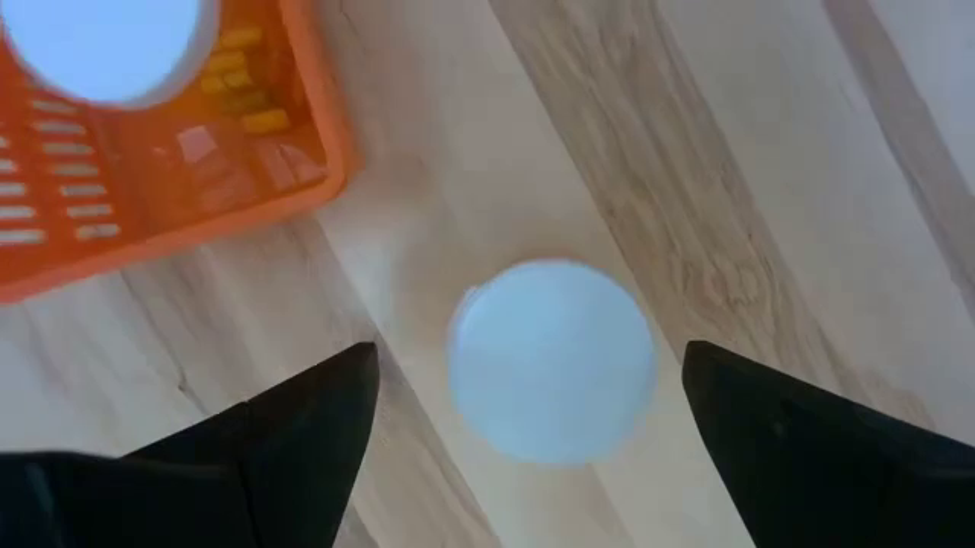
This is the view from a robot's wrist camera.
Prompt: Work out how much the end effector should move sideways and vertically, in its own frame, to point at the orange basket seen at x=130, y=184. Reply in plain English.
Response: You'd move 14.0 centimeters to the left and 2.7 centimeters up.

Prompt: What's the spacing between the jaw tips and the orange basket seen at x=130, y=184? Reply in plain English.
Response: The orange basket seen at x=130, y=184 is 16.2 centimeters away.

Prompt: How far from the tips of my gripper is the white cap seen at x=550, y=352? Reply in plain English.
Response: My estimate: 0.6 centimeters.

